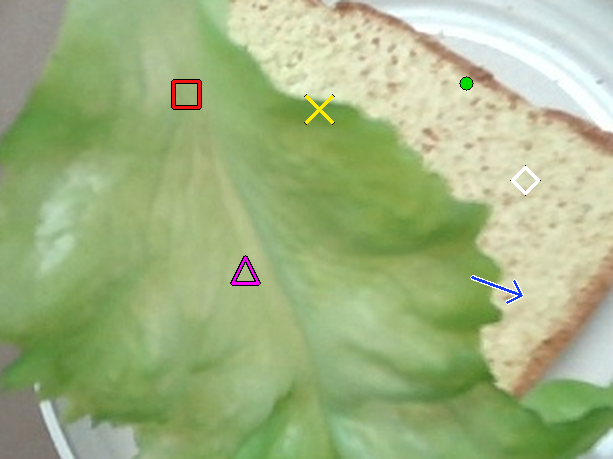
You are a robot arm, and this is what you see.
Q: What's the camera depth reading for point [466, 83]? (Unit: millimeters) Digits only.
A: 205
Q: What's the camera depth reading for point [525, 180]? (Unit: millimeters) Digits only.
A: 195
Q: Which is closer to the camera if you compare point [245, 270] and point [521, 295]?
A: point [245, 270]
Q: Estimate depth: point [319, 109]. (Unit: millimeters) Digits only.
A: 120
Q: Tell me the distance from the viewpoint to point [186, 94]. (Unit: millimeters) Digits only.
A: 124
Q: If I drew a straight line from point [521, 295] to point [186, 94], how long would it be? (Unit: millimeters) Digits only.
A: 104
